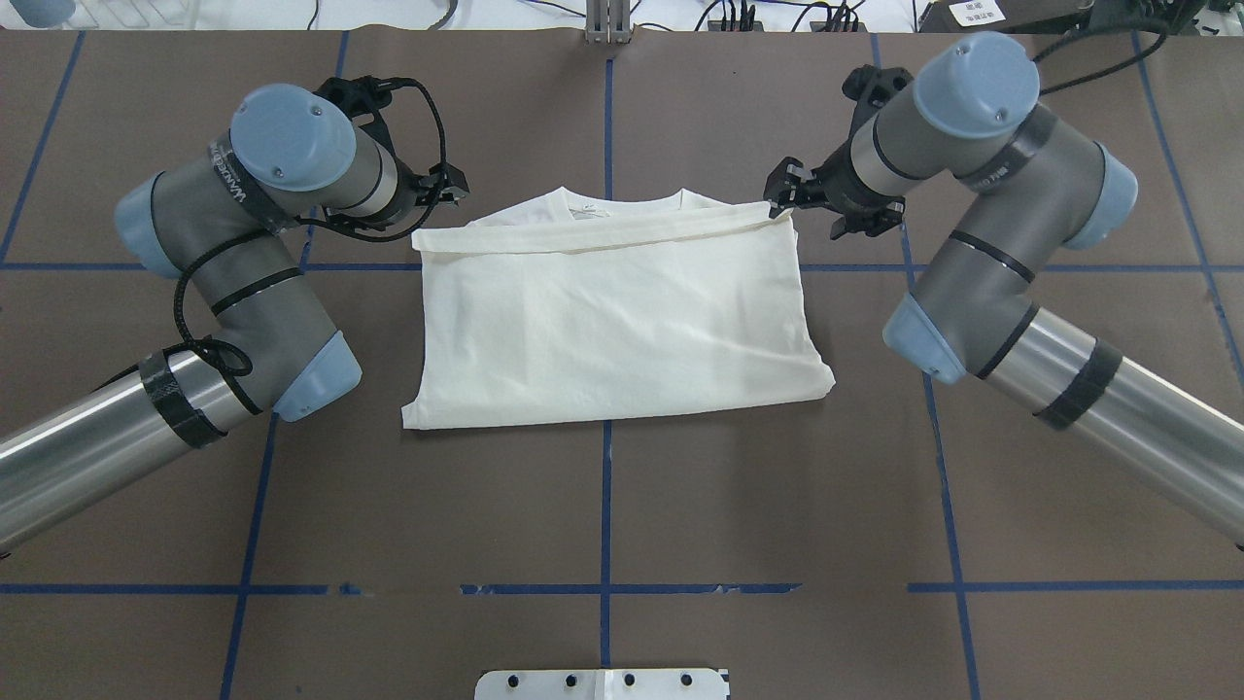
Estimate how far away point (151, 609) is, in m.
0.740
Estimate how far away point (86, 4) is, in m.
1.147
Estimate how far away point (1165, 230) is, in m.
0.932
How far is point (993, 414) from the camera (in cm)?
82.8
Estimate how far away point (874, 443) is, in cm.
81.9
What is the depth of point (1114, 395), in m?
0.509
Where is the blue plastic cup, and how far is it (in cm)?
(37, 14), 107.7 cm
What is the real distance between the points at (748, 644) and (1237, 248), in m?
0.853
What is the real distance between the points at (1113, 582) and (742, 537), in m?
0.415
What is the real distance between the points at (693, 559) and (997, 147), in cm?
50.8
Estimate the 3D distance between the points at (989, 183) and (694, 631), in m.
0.528
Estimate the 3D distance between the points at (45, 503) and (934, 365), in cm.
68.1
